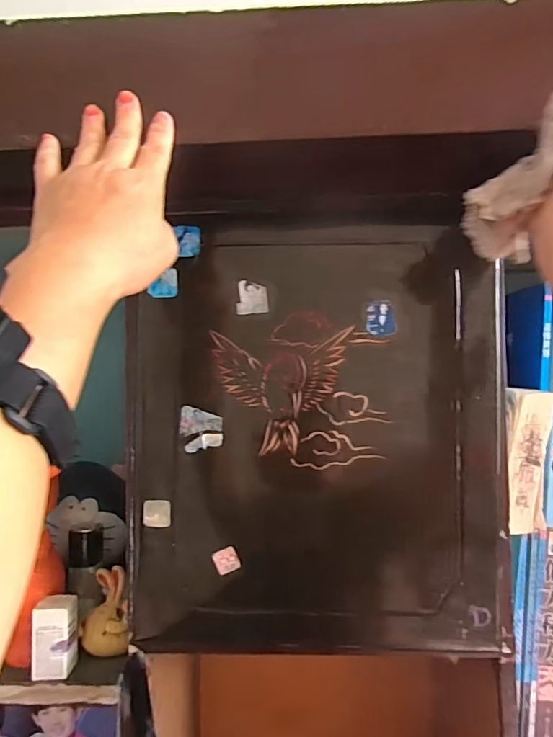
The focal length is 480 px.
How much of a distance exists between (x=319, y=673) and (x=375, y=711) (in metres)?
0.104

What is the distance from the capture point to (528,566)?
1.632 feet

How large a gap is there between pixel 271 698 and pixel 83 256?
843 mm

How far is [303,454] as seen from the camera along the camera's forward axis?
0.433 m

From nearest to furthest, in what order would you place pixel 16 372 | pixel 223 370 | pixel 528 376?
pixel 16 372, pixel 223 370, pixel 528 376

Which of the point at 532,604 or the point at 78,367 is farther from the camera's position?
the point at 532,604

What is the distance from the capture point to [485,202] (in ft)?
1.043

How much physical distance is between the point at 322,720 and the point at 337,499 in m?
0.370

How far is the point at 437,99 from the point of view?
1.175 feet

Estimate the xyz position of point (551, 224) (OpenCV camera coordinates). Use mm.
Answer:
(171, -90, 301)

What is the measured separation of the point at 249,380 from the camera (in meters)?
0.439

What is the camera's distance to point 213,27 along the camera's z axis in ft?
1.185

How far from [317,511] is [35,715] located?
1.619 ft

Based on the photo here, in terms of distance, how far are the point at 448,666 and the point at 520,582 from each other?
0.585 feet

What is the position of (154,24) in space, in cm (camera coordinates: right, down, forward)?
(-9.4, -26.4, 37.4)

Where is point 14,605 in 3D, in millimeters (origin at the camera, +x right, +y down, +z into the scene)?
(-97, 88, 177)

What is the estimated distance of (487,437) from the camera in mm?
438

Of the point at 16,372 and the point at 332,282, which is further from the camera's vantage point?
the point at 332,282

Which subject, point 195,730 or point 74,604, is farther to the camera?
point 195,730

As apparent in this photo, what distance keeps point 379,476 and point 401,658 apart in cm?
30.3

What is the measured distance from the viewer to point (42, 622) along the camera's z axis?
1.511 ft

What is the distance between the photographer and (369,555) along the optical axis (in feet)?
2.535

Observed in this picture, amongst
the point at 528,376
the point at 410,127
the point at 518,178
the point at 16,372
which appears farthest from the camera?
the point at 528,376
